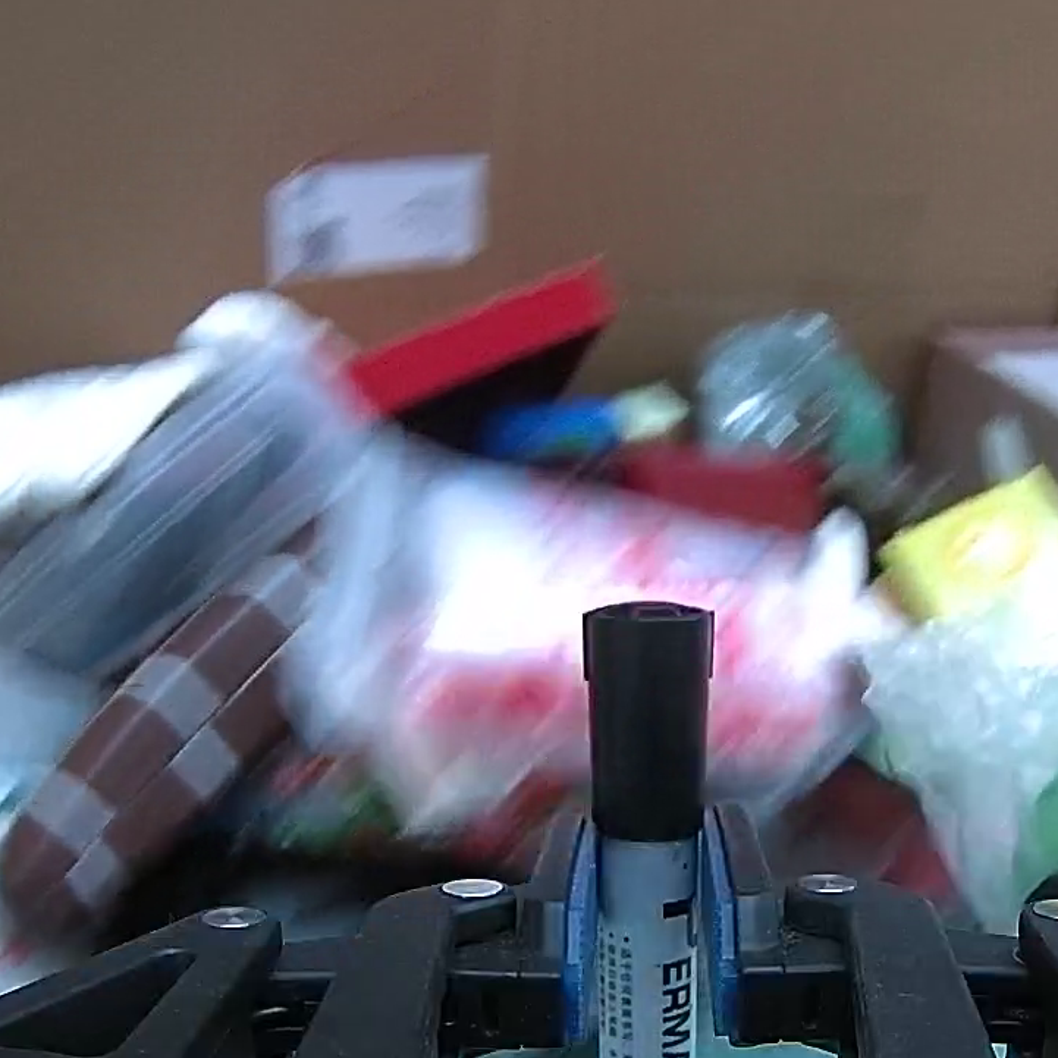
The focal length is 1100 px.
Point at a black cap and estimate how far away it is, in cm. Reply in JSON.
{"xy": [640, 652], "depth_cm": 12.5}
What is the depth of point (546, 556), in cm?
25.5
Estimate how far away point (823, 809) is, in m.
0.354
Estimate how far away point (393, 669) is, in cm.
23.3
